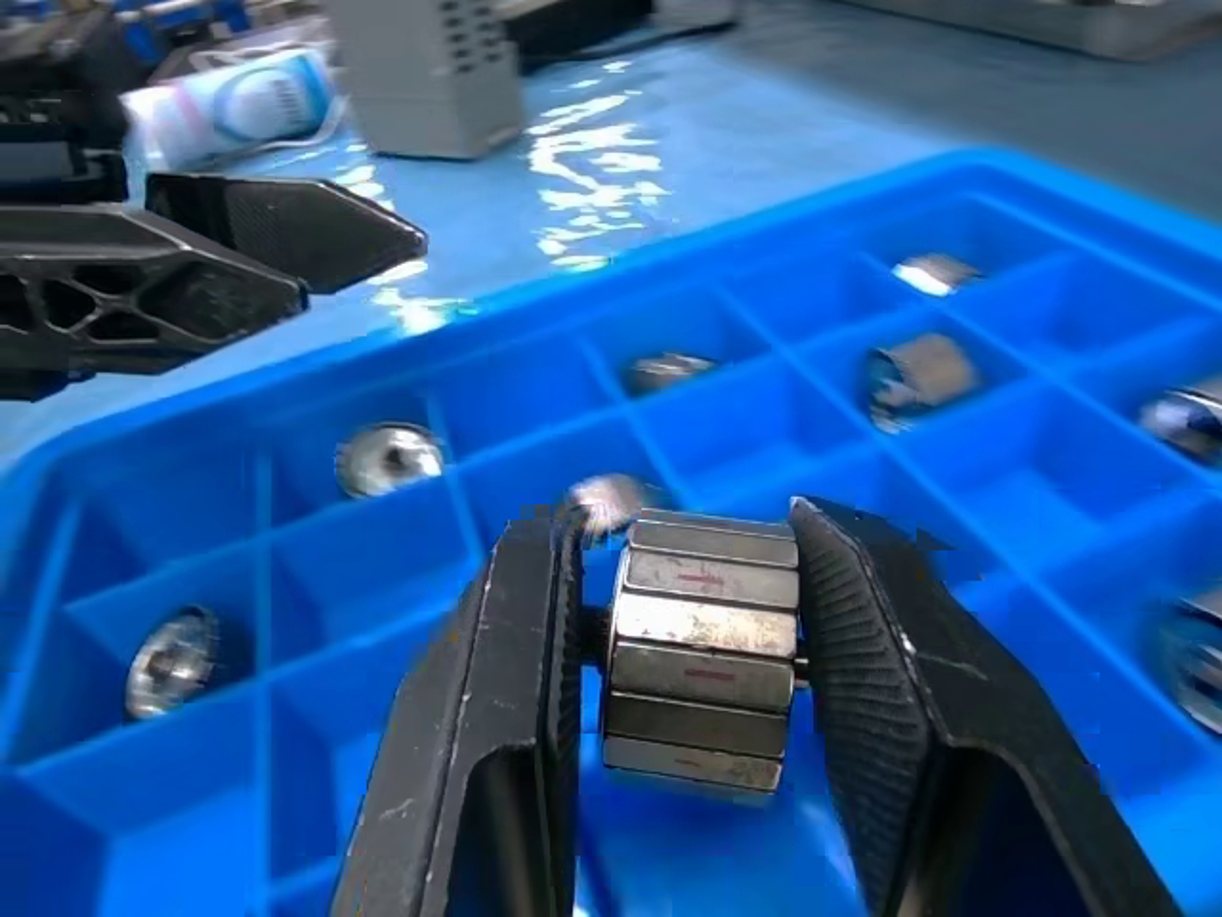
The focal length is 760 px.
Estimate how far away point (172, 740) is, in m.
0.16
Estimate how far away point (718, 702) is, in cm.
8.6
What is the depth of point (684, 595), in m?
0.09
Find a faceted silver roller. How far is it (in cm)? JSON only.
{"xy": [388, 457], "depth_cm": 22.1}
